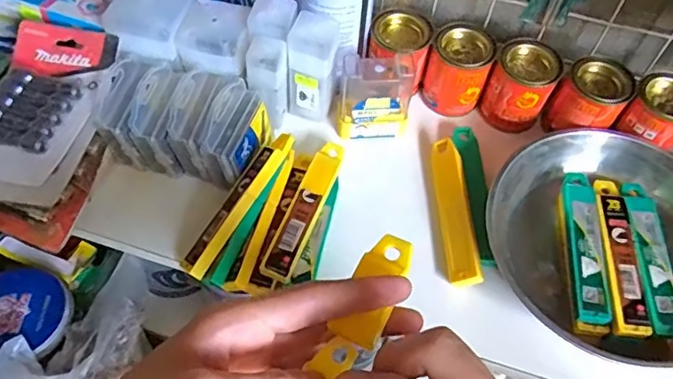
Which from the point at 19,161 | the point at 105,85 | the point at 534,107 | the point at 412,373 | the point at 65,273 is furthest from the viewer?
the point at 65,273

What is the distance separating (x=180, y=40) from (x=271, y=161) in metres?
0.129

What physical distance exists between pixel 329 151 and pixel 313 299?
245mm

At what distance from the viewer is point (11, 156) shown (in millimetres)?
401

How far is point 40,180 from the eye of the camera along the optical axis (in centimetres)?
38.9

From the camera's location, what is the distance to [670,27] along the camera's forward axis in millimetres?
488

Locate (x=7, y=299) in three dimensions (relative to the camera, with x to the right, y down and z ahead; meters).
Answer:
(-0.366, 0.123, 0.608)

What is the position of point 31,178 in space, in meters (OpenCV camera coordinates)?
(-0.216, -0.008, 0.388)

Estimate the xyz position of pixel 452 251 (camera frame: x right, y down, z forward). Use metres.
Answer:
(0.092, 0.049, 0.433)

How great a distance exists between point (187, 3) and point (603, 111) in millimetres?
366

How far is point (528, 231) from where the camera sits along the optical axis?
0.464m

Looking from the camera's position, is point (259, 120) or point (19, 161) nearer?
point (19, 161)

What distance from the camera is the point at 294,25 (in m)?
0.443

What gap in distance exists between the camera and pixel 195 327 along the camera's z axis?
236 mm

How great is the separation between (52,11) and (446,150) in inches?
14.26

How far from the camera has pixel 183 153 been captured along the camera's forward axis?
17.62 inches

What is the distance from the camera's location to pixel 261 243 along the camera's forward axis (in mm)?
426

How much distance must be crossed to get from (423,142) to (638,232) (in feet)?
0.627

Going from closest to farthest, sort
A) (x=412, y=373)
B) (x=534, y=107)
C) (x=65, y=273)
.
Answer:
(x=412, y=373) → (x=534, y=107) → (x=65, y=273)

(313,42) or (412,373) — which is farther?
(313,42)

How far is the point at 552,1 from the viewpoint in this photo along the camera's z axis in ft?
1.365

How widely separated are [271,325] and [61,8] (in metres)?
0.381

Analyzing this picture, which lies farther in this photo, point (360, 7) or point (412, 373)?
point (360, 7)
